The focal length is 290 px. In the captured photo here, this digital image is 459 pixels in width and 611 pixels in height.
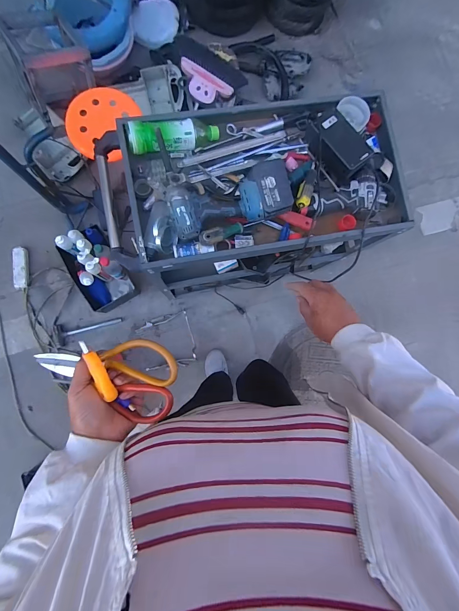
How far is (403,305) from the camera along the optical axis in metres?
1.513

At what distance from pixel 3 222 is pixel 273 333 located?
1380 millimetres

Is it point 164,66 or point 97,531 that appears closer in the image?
point 97,531

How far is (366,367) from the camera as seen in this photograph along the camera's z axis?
0.390 metres

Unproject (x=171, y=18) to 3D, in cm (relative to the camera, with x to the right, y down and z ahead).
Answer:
(-28.6, -142.0, 145.2)

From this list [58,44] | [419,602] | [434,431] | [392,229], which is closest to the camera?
[419,602]

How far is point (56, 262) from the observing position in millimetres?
1339

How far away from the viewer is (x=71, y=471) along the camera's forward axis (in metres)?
0.321

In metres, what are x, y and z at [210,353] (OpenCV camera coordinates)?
(-0.089, 0.226, 1.383)

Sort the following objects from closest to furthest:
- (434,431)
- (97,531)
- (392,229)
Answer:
1. (97,531)
2. (434,431)
3. (392,229)

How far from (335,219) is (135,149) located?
50.9 centimetres

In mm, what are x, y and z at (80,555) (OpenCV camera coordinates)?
(-92, 155, 182)

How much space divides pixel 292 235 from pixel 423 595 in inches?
25.78

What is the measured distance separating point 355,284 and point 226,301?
65.2cm

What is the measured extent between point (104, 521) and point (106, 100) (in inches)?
54.93

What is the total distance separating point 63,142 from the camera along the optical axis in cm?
137.7

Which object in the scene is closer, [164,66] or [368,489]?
[368,489]

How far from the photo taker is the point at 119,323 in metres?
1.343

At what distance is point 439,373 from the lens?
4.914 ft

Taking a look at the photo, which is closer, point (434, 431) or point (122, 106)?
point (434, 431)

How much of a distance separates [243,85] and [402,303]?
134.7 centimetres

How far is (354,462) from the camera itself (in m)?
0.229

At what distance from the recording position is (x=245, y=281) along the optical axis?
4.121 feet
